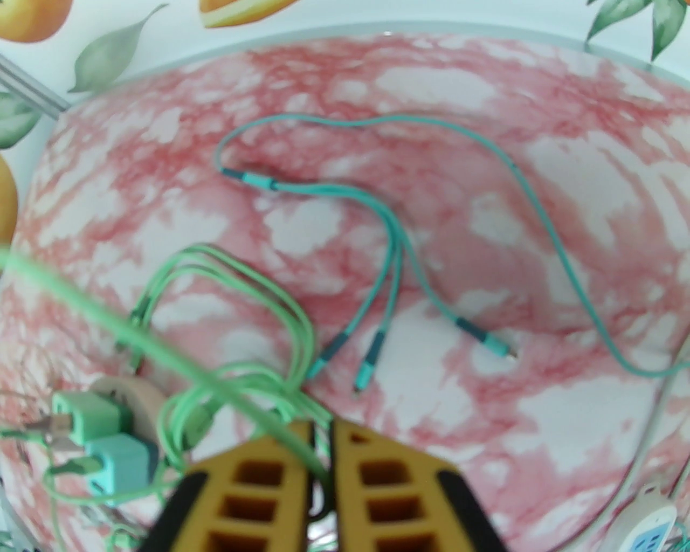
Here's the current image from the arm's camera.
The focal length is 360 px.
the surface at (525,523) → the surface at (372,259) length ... 0.187 meters.
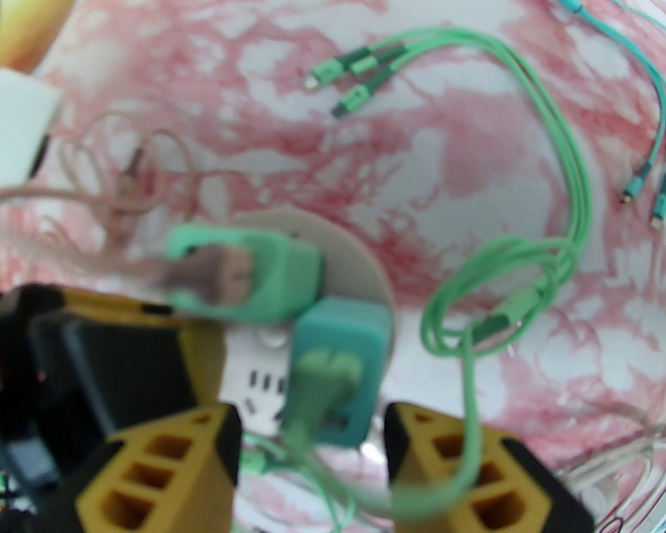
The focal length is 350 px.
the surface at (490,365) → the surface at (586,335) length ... 0.057 meters.
